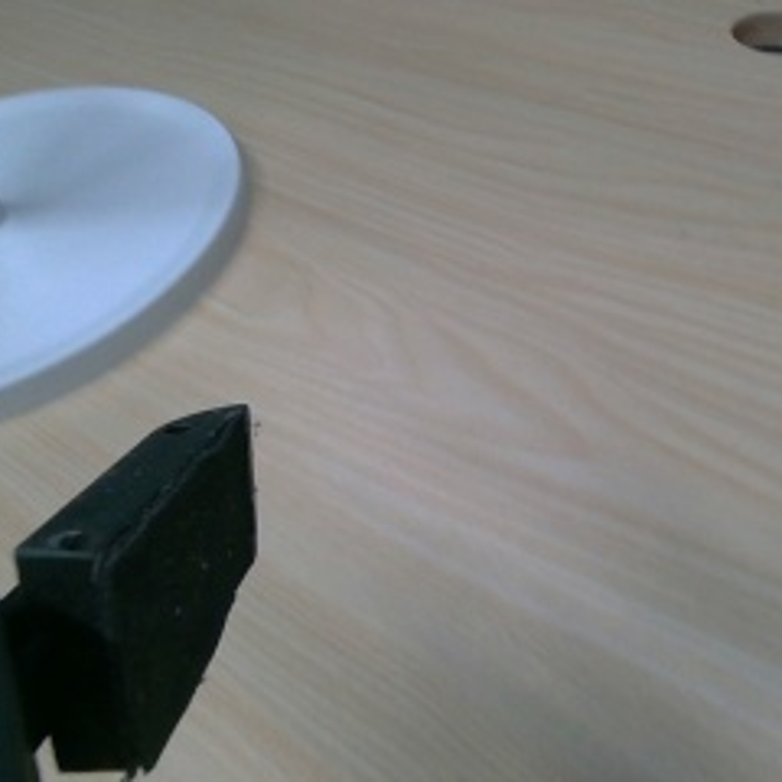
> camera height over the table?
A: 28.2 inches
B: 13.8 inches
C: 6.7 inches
C: 6.7 inches
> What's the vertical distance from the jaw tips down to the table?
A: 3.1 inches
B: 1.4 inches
A: 3.1 inches
